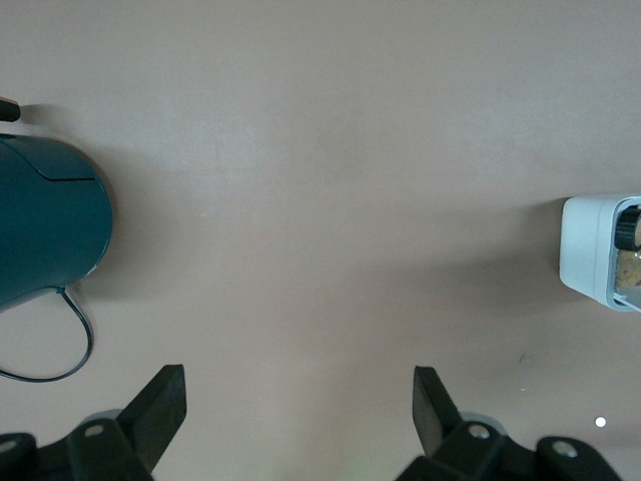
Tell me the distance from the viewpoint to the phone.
not visible

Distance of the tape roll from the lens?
can't see any tape roll

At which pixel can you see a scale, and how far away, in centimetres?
not in view

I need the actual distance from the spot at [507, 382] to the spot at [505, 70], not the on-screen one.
about 49.5 cm

